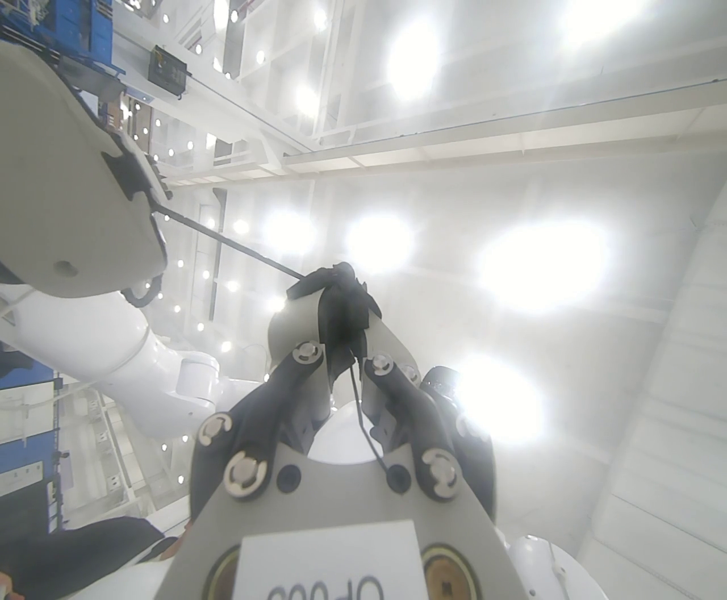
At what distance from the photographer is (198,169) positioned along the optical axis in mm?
6704

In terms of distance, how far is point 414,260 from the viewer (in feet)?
17.178

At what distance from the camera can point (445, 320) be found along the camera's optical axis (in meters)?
5.200

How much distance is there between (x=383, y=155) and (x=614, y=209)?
12.870 ft

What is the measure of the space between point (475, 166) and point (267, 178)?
4.801 m

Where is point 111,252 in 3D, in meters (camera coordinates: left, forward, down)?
(0.071, 0.075, -0.014)

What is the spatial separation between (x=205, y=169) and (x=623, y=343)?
9.650 metres

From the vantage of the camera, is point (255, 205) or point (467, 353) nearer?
point (467, 353)

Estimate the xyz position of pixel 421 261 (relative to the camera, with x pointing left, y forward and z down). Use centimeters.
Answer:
(-147.1, 518.8, -74.6)

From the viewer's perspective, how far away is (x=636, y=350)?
13.853ft

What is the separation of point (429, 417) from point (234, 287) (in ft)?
22.225

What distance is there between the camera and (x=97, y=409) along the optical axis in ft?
18.470

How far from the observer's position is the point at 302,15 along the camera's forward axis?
4.876m

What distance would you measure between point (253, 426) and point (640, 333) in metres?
6.370

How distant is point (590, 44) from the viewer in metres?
3.418

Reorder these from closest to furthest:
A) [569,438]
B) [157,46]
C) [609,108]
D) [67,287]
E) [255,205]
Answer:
[67,287] < [609,108] < [157,46] < [569,438] < [255,205]

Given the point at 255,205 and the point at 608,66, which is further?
the point at 255,205

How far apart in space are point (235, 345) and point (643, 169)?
8.312 meters

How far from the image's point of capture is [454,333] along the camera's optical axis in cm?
516.9

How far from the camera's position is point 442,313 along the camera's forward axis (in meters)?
5.192

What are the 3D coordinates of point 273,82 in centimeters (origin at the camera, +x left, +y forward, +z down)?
(162.3, 540.5, -460.3)

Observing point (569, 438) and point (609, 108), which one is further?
point (569, 438)

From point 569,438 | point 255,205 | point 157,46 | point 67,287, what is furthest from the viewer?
point 255,205
